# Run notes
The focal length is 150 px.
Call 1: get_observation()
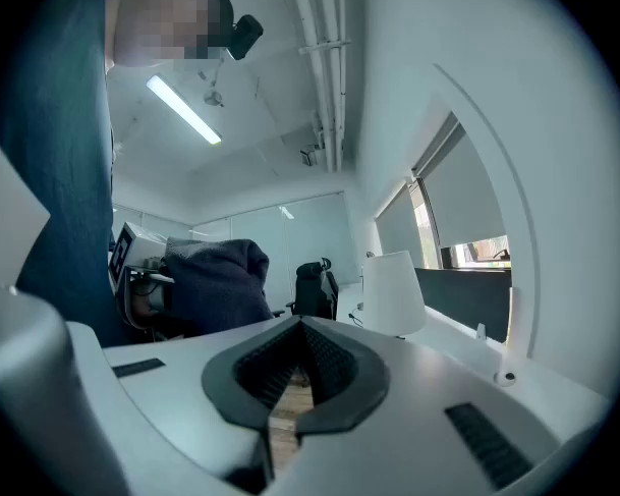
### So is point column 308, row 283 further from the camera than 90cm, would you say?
yes

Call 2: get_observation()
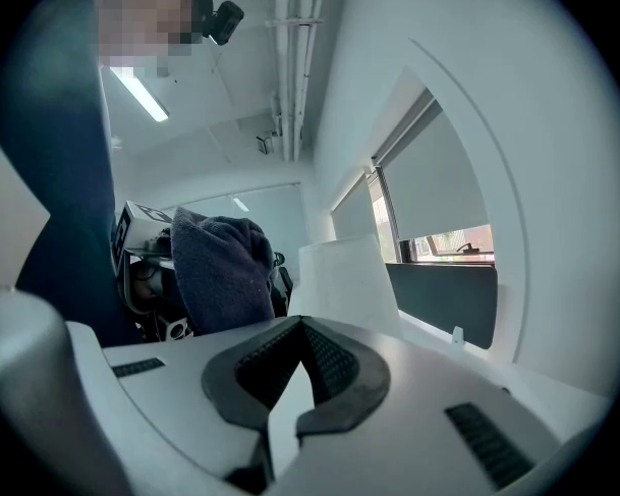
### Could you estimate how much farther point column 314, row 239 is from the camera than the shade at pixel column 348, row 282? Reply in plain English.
Close to 257cm.

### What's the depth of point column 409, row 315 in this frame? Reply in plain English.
Its depth is about 62cm.

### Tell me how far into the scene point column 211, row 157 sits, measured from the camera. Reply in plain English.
It's roughly 254cm from the lens.

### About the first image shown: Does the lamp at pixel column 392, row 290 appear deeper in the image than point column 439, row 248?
no

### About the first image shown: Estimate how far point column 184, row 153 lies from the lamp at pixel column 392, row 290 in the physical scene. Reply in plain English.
Straight line: 420cm.

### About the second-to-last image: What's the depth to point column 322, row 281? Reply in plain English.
Around 230cm.

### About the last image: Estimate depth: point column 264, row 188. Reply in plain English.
Its depth is about 269cm.

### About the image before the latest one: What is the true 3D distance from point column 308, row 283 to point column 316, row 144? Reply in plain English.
The distance is about 273cm.

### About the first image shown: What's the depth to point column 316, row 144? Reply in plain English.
Close to 280cm.

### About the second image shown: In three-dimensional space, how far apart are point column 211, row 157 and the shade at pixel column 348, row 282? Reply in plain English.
Straight line: 367cm.

